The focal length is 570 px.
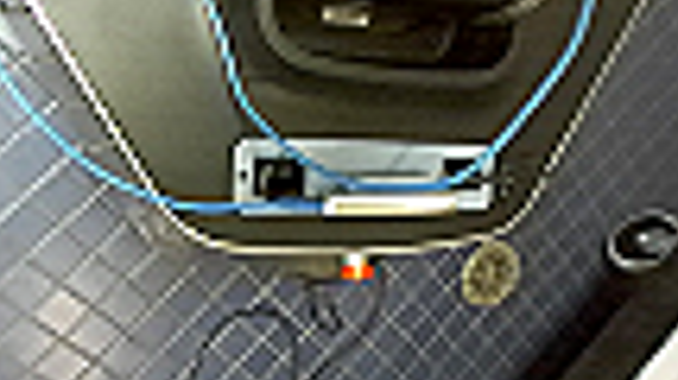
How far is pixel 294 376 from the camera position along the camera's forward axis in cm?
83.2

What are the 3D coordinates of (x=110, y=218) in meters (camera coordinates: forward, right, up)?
(0.666, -0.269, -0.034)

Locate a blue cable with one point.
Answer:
[79,148]

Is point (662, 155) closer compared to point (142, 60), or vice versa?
point (142, 60)

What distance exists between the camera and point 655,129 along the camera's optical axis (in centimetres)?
105.5

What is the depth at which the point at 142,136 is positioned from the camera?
1.146 ft

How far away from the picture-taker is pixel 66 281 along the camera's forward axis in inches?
26.00

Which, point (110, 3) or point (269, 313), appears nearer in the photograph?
point (110, 3)

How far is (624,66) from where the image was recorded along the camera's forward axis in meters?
0.979

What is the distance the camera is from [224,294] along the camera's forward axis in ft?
2.478

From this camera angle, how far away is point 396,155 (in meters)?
0.427

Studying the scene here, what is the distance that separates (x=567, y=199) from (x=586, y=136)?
0.373 ft

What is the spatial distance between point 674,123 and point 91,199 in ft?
3.343

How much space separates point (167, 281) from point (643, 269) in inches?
31.25

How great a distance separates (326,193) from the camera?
0.401 meters

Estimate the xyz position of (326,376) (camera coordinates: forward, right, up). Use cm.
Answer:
(86.3, -2.0, -28.7)

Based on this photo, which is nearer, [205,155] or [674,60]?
[205,155]

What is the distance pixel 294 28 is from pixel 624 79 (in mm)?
766
